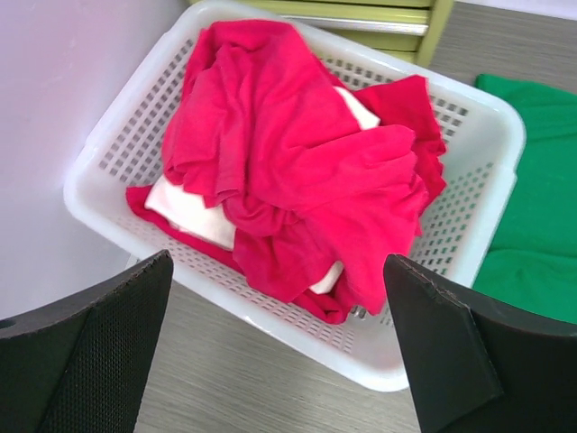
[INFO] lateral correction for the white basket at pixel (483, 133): Right
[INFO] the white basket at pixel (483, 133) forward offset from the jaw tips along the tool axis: 0.177 m
